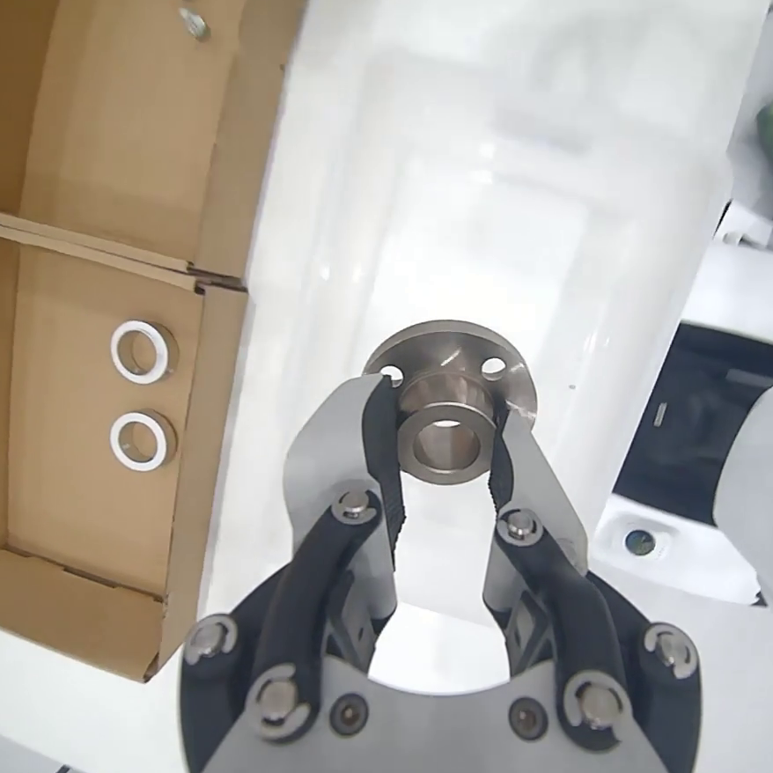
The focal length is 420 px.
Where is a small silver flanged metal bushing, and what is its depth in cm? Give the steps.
Pixel: (456, 372)
Edges: (400, 418), (527, 370)
Size in the image = √((527 - 400)² + (418 - 370)²) = 136 px
Physical size ≈ 4.1 cm
Distance from the camera = focal length · physical size / size in the image = 420 · 4.1 / 136 = 12.7 cm
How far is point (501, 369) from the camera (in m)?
0.133
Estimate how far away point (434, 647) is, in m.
0.383
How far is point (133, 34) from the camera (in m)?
0.288
